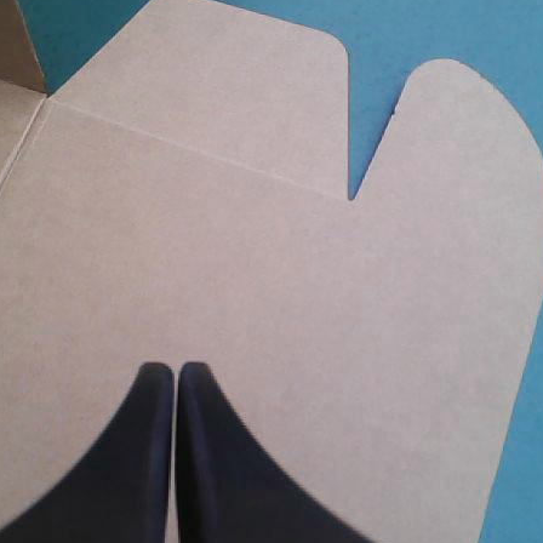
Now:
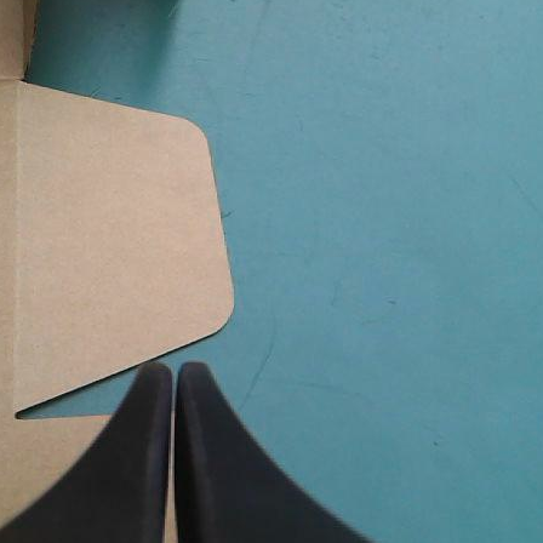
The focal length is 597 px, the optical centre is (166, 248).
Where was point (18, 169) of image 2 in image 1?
hidden
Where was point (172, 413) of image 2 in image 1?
on the gripper
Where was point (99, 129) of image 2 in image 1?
hidden
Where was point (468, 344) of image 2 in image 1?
out of view
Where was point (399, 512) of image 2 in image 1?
out of view
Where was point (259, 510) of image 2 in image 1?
on the gripper
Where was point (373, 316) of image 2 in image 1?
out of view
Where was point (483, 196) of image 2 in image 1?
out of view
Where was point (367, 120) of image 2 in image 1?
out of view
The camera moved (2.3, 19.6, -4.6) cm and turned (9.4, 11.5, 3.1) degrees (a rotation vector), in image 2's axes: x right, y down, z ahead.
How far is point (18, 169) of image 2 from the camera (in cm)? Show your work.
Same point in image 1: hidden, so can't triangulate
Depth by eye ≈ 29.8 cm
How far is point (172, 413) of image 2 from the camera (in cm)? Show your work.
Same point in image 1: it moves with the camera, so can't triangulate
Depth by eye ≈ 10.1 cm
